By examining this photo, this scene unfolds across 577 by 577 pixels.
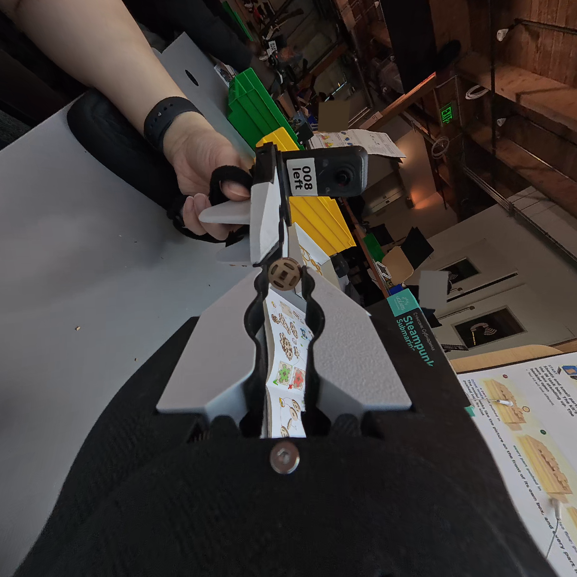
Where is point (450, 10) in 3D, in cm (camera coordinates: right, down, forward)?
(243.5, -417.7, 364.3)

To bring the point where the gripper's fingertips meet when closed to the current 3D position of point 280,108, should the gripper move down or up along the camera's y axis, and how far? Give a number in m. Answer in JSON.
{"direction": "up", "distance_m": 1.153}

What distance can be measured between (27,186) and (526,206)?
6.155 m

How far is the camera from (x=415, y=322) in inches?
15.13

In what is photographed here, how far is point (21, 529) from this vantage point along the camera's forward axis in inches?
4.12

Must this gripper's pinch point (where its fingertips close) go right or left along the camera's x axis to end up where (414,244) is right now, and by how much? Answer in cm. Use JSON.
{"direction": "right", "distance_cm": 108.8}

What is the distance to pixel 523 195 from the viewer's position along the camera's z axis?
4.360m

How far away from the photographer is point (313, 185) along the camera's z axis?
257 mm

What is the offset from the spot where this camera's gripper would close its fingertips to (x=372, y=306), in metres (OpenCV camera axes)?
(0.154, 0.046, 0.288)

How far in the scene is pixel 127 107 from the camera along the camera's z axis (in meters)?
0.240

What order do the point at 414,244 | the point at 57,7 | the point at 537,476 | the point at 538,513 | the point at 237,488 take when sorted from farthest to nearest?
the point at 414,244 > the point at 537,476 > the point at 538,513 > the point at 57,7 > the point at 237,488

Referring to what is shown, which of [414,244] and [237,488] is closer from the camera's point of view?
[237,488]

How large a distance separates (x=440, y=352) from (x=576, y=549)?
0.279 m

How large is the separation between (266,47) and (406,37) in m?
4.398

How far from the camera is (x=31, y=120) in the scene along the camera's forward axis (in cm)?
30.4

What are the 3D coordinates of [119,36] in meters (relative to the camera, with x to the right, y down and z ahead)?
(-0.162, -0.242, 0.233)

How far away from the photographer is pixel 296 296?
0.451m

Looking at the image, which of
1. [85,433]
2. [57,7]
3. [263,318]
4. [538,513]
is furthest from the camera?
[538,513]

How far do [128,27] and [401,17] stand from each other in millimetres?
5473

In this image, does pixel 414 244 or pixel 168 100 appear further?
pixel 414 244

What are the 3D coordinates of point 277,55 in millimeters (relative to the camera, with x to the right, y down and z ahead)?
(-40, -870, 904)

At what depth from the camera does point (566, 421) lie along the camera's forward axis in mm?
372

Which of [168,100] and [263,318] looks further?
[168,100]

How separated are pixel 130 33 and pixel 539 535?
2.481 feet

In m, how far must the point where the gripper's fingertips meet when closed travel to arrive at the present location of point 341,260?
0.665

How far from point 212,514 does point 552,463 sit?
1.793 feet

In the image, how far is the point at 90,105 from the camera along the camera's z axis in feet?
0.740
